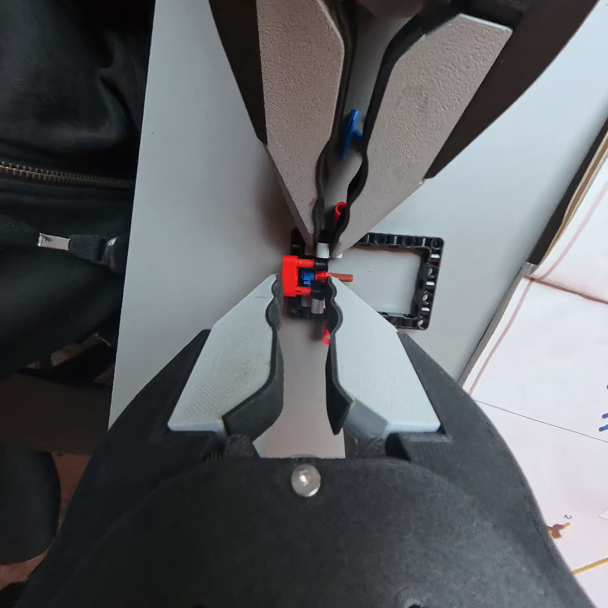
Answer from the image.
Q: How far is point 539,469 from me, looking through this camera?
A: From the lens, point 539,469 is about 18.1 cm away.
Q: How far is point 26,573 from me, looking through this camera?
A: From the lens, point 26,573 is about 150.8 cm away.
Q: How far is point 521,418 from me, looking through this camera?
A: From the lens, point 521,418 is about 17.2 cm away.
